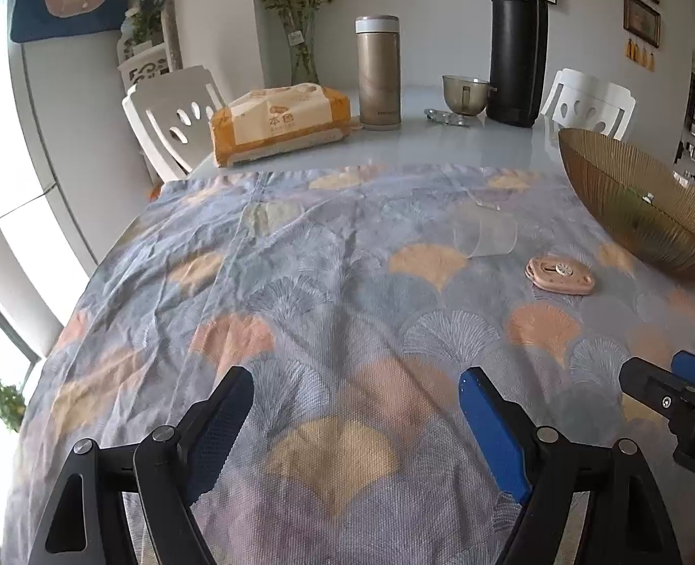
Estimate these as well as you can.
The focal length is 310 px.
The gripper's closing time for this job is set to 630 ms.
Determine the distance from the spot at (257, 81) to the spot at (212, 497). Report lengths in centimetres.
approx 89.6 centimeters
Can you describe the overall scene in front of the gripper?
A table is partly covered by a wrinkled greyish cloth with a fan-shaped pattern in orange, yellow and grey. A small pink object, a clear cup and a ribbed amber bowl are on the cloth, and an orange and white soft pack and some drinkware are toward the far end. Black gripper parts with blue pads show along the lower edge.
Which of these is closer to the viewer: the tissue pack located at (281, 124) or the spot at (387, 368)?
The spot at (387, 368) is closest.
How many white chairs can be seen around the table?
Two
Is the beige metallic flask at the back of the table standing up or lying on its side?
It is standing upright.
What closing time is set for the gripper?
630 ms
